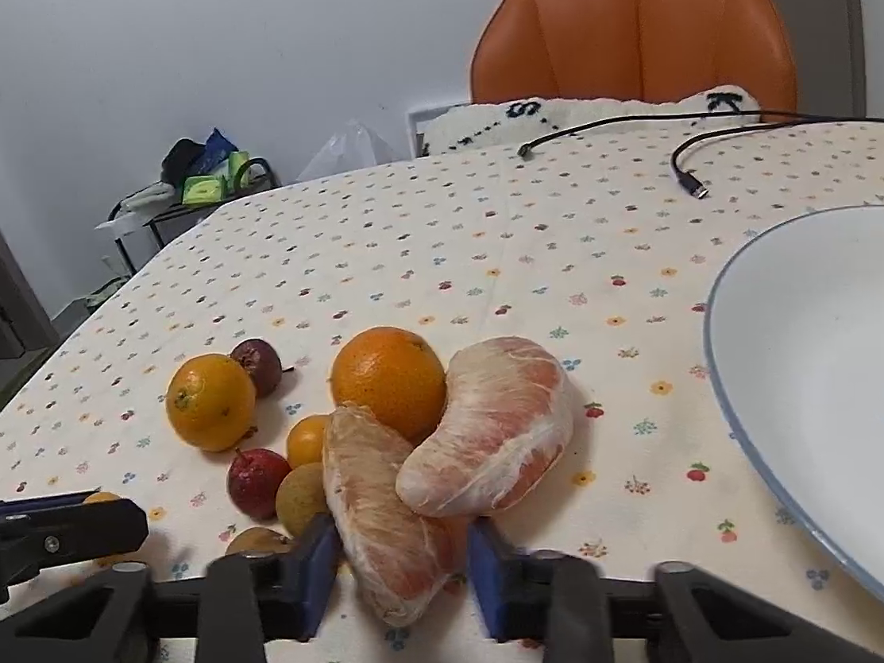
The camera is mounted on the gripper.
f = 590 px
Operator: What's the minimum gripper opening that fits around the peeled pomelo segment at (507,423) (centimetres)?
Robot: 3.8 cm
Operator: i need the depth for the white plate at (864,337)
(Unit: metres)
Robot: 0.175 m
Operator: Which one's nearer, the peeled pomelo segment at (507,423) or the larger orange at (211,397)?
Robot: the peeled pomelo segment
